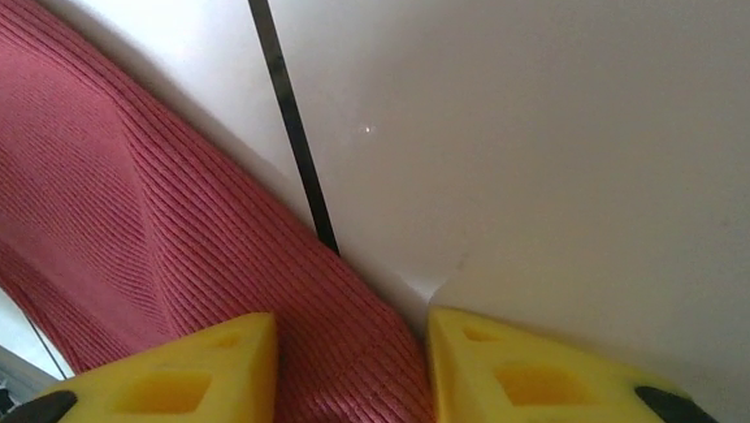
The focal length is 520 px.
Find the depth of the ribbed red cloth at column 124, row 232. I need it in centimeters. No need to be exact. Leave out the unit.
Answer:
14
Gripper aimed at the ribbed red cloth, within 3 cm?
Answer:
No.
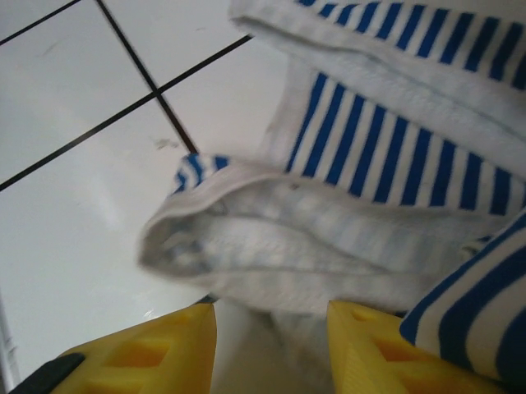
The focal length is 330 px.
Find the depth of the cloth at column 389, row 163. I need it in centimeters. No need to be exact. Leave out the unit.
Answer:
12
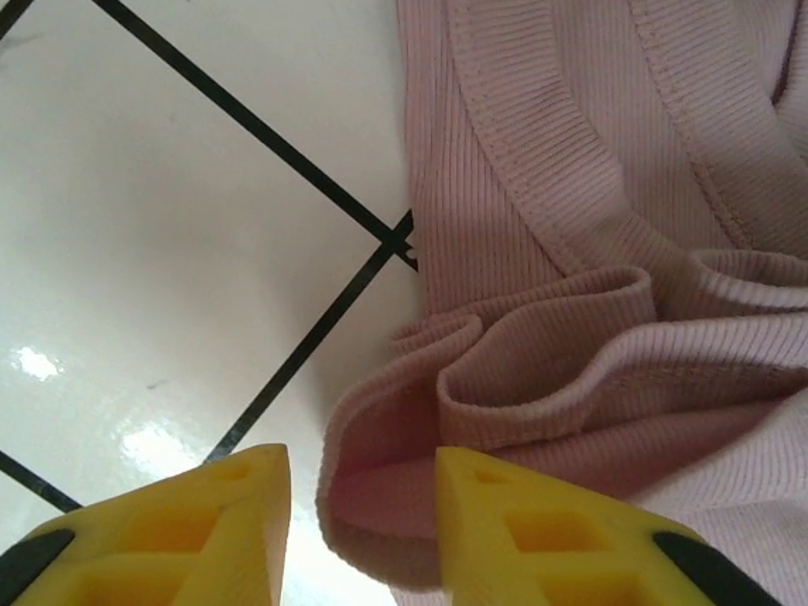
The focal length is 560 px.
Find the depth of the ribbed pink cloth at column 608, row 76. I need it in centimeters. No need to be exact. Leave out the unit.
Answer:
14
